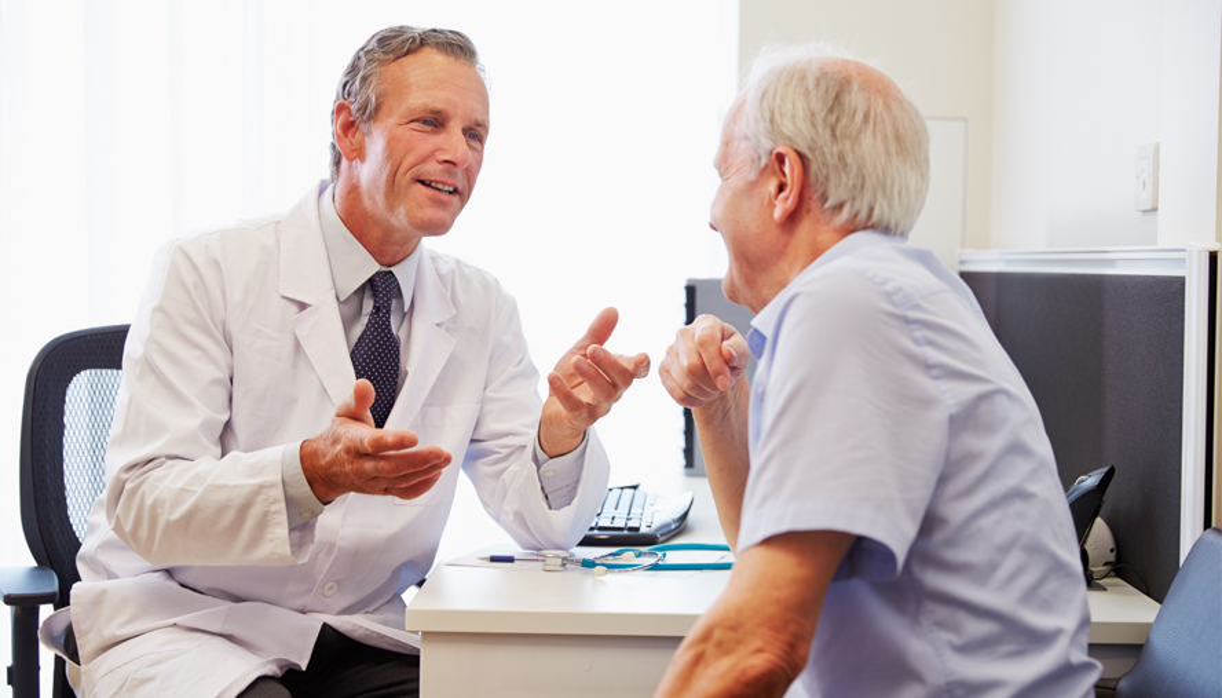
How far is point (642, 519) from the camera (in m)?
1.485
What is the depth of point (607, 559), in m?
1.241
